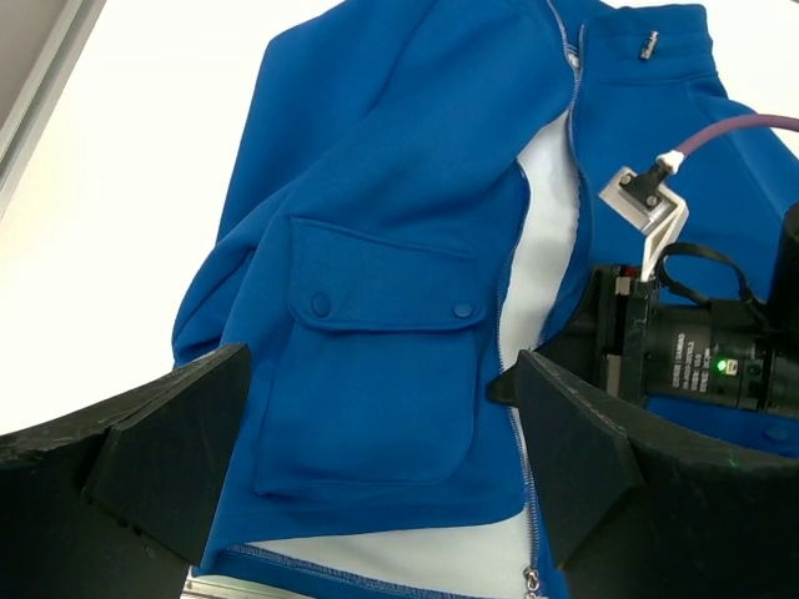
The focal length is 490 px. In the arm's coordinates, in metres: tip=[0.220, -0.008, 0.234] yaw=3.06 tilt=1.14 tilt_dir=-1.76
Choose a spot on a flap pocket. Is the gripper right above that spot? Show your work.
Flap pocket: at (376, 376)
Where the gripper would land: (328, 393)
Gap right in the image ≈ 0.032 m
Gap up in the image ≈ 0.012 m
Image right, in the arm's axes = (cos(yaw), sin(yaw)) = (cos(3.06), sin(3.06)) = (-0.997, 0.082)
Image up, in the arm's axes = (-sin(yaw), cos(yaw)) = (-0.082, -0.997)
Move = gap right * image right + gap up * image up = 0.032 * (-0.997, 0.082) + 0.012 * (-0.082, -0.997) = (-0.033, -0.009) m
New position = tip + move = (0.220, -0.008) + (-0.033, -0.009) = (0.187, -0.017) m
Length of the move = sqrt((-0.033)^2 + (-0.009)^2) = 0.034 m
Lined up (within 0.02 m)? 0.034 >= 0.02, so no
